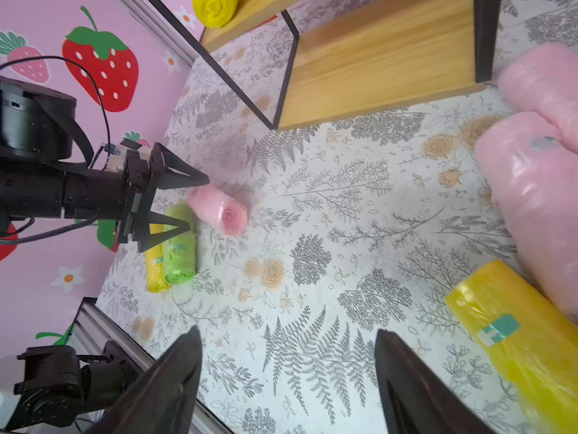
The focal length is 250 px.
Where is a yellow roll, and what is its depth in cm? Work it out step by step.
Pixel: (214, 4)
Edges: (193, 8), (236, 8)
Size in pixels = 236 - 193 = 43 px
Physical size: about 4.6 cm
Distance = focal length * physical size / size in pixels = 250 * 4.6 / 43 = 26.7 cm
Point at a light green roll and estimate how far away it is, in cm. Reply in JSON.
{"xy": [180, 246], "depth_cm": 42.5}
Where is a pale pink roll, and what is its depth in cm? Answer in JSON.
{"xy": [554, 194], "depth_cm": 17.5}
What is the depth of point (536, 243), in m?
0.177
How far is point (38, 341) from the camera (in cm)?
58.6
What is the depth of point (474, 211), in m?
0.241
